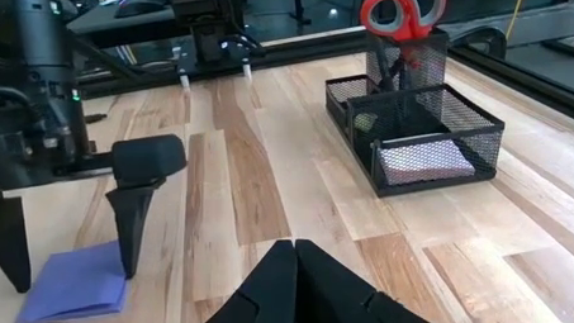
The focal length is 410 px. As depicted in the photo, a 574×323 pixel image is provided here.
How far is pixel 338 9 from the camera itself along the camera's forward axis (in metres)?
3.37

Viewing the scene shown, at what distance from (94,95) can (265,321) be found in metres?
0.69

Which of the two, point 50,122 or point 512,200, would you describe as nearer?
point 50,122

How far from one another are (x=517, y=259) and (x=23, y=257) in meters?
0.35

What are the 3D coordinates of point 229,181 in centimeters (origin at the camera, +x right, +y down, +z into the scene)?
(-5.7, 2.0, 40.3)

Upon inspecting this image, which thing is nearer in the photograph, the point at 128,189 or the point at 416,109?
the point at 128,189

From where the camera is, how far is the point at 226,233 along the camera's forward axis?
0.33 meters

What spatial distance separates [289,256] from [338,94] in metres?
0.44

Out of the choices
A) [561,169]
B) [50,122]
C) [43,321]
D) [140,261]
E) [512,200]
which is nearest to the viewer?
[50,122]

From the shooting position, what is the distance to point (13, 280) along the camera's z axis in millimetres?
279

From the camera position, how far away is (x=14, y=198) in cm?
26.7

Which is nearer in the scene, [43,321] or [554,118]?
[43,321]

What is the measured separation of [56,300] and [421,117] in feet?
1.24

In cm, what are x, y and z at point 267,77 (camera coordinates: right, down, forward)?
(-3.2, -13.1, 65.5)

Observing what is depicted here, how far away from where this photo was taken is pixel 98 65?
26.81 inches

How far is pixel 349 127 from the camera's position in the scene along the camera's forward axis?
43.5 centimetres

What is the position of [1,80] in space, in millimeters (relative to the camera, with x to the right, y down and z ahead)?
(-170, -49, 232)

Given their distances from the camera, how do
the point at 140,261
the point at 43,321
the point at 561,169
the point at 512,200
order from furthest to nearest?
the point at 561,169 → the point at 512,200 → the point at 140,261 → the point at 43,321

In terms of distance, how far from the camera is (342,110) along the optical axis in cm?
45.1

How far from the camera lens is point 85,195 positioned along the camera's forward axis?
0.40 meters

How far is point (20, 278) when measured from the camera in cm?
28.0

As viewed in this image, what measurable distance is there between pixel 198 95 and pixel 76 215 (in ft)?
0.97

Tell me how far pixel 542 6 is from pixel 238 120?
13.006 ft
